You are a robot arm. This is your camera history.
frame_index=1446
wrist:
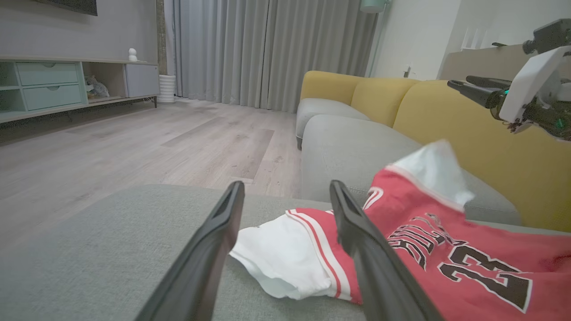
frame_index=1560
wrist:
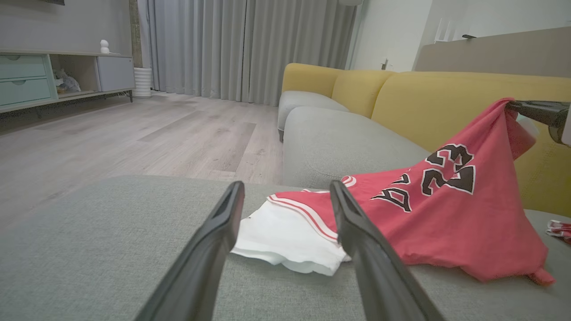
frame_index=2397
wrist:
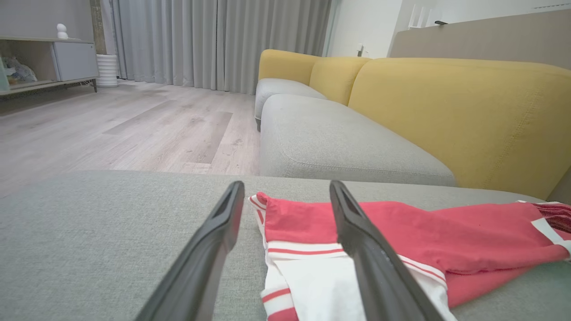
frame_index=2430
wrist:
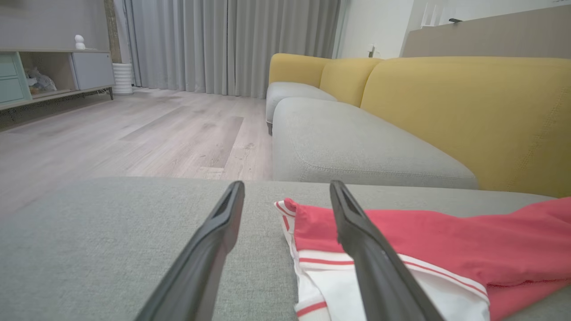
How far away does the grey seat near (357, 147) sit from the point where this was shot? 0.62 m
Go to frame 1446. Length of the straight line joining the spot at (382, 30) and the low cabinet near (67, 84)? 3.38 m
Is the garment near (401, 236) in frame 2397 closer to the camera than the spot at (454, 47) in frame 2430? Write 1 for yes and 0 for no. 1
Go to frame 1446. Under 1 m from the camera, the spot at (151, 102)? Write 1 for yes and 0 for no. 0
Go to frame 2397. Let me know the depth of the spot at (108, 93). 2.24 m
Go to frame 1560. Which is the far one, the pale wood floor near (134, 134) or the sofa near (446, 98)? the pale wood floor
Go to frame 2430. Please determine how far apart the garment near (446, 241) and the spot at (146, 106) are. 2.68 m
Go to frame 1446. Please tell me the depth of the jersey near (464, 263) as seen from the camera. 0.25 m
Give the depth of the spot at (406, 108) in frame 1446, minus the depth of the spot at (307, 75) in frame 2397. -1.20 m
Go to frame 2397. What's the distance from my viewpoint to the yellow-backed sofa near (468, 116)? 0.67 m
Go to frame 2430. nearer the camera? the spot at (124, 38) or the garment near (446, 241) the garment near (446, 241)
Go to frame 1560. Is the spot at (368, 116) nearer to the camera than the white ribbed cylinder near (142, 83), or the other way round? the spot at (368, 116)
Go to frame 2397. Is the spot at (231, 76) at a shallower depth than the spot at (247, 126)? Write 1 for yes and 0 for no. 0
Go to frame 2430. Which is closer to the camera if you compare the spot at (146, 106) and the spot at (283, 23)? the spot at (146, 106)
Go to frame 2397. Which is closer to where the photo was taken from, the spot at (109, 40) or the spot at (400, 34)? the spot at (400, 34)
